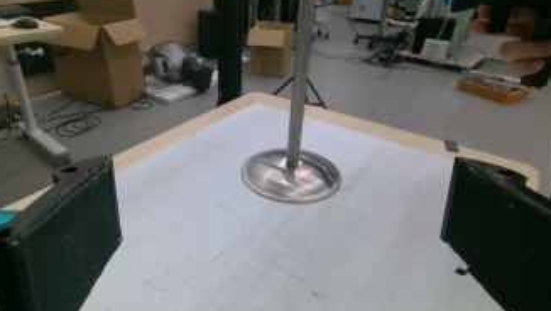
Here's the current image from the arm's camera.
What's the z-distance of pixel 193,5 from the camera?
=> About 329.9 centimeters.
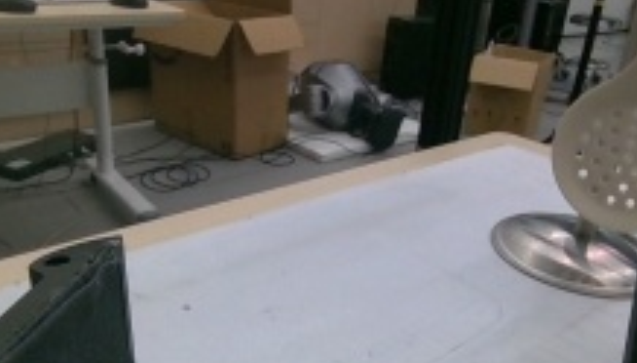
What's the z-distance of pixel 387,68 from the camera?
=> About 353.8 centimeters.
